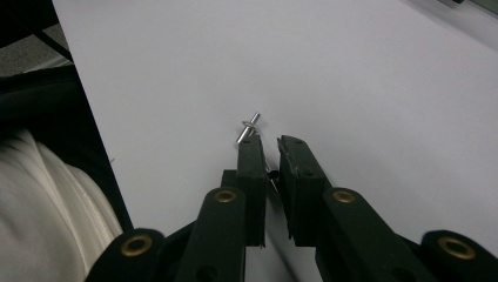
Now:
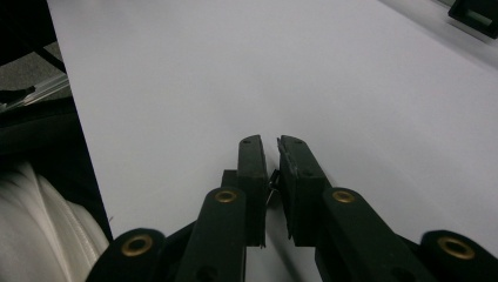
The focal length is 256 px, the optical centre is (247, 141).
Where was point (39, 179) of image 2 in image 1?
[38, 145]
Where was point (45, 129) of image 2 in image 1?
[43, 96]
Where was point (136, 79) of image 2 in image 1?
[130, 45]
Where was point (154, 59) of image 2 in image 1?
[147, 28]
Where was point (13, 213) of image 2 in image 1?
[15, 171]
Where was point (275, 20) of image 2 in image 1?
out of view
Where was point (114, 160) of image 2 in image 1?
[111, 113]
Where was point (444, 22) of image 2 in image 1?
out of view
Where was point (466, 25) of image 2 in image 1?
out of view
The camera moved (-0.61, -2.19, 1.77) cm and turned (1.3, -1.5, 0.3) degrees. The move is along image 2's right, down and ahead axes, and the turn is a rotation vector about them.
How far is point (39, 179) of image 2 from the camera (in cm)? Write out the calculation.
Match in image 1: (38, 145)
Lens distortion: small
Corrected for the turn = (38, 145) rotated by (-1.3, 1.5, -0.3) degrees = (49, 152)
Shift in y = 152 - 179 = -27 px
Pixels from centre = 152 - 141 = 11 px
Depth = (focal length * move down - pixels from centre * move ahead) / shift = (256 * (-2.19) - 11 * 1.77) / (-27) = (-560.64 - 19.47) / (-27) = -580.11 / (-27) = 21.5 cm
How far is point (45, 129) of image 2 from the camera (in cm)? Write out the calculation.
Match in image 1: (43, 96)
Lens distortion: small
Corrected for the turn = (43, 96) rotated by (-1.3, 1.5, -0.3) degrees = (54, 104)
Shift in y = 104 - 129 = -25 px
Pixels from centre = 104 - 141 = -37 px
Depth = (focal length * move down - pixels from centre * move ahead) / shift = (256 * (-2.19) - (-37) * 1.77) / (-25) = (-560.64 - (-65.49)) / (-25) = -495.15 / (-25) = 19.8 cm
